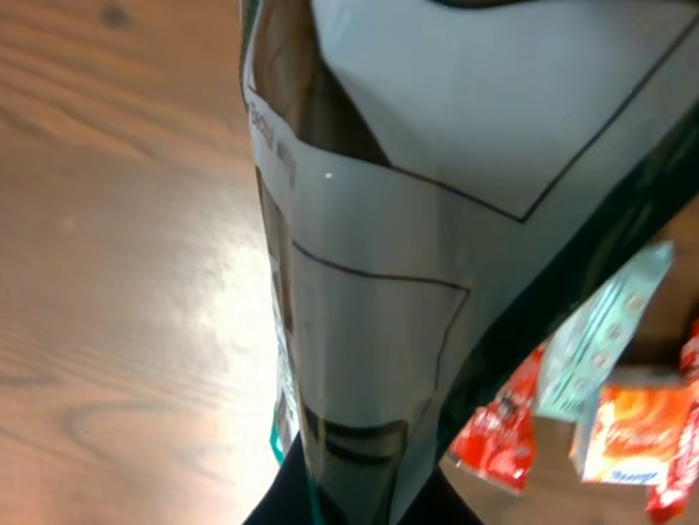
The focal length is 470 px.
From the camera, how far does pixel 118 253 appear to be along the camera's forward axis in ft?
1.030

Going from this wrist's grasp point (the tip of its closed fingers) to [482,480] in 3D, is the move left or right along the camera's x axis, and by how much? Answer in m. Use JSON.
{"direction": "right", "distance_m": 0.098}

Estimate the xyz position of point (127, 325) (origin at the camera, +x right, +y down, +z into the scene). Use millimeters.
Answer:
(-157, 45, 333)

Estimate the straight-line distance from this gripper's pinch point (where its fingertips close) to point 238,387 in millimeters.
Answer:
263

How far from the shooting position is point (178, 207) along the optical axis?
0.979 feet

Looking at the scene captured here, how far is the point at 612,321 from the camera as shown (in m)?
0.260

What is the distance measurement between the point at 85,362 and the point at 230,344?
11.6cm

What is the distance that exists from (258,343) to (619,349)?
0.223 meters

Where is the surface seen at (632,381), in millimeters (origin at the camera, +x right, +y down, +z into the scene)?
(171, 71, 283)

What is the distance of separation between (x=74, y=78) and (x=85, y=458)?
0.959 ft

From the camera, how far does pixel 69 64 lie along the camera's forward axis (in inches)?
10.84

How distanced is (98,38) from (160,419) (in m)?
0.263

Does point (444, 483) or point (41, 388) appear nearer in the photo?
point (444, 483)

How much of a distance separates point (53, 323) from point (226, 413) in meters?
0.141

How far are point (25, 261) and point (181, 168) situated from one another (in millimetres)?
138

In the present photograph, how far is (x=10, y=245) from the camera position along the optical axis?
1.053ft

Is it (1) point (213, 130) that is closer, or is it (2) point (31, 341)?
(1) point (213, 130)

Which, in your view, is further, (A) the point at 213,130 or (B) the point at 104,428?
(B) the point at 104,428

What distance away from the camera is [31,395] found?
36.4 centimetres

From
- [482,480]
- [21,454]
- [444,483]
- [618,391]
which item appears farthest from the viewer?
[21,454]

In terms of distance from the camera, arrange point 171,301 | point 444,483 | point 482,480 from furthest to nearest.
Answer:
1. point 482,480
2. point 171,301
3. point 444,483

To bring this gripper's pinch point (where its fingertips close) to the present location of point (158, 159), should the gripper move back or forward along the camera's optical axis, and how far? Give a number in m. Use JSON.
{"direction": "forward", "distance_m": 0.194}

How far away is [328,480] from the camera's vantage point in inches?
2.44

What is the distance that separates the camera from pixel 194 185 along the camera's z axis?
0.292 m

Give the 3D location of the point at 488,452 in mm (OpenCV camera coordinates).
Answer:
(84, 114, 284)

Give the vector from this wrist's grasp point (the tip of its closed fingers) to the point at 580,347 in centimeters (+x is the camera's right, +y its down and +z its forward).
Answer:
(13.1, 1.4, 17.2)

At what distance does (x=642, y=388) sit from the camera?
278 millimetres
